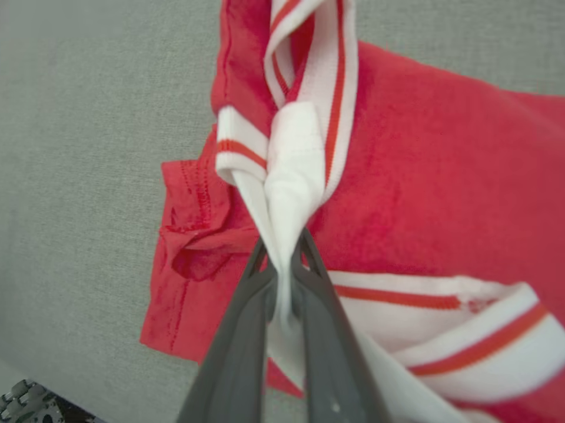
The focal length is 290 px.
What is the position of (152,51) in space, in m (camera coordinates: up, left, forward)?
(0.138, 0.112, 0.243)

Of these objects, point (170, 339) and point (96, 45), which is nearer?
point (170, 339)

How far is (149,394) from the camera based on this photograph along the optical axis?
18.5 centimetres

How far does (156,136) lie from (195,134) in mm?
34

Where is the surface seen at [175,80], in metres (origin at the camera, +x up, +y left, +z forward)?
(0.104, 0.085, 0.226)

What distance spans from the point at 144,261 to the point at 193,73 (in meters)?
0.147

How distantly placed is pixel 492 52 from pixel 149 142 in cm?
23.3

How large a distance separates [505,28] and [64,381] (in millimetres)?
387

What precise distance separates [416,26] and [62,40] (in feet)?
1.136

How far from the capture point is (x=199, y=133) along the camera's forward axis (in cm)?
20.6

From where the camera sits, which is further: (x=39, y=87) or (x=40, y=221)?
(x=39, y=87)

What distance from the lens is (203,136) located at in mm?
204

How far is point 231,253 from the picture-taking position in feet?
0.524

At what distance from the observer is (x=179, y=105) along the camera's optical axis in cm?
21.7

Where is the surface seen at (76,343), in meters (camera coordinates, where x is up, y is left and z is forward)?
(-0.099, 0.154, 0.208)

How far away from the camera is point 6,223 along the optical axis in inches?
9.85

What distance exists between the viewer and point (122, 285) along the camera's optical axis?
0.655 feet

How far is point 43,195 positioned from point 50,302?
0.092 metres

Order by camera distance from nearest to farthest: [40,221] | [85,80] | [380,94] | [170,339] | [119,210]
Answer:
[380,94] → [170,339] → [119,210] → [40,221] → [85,80]

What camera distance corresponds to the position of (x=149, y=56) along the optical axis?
0.797ft

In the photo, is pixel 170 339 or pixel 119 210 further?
pixel 119 210

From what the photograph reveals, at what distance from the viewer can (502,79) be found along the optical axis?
0.163 m

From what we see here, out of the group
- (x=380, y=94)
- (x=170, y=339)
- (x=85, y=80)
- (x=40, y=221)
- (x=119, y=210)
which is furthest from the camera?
(x=85, y=80)
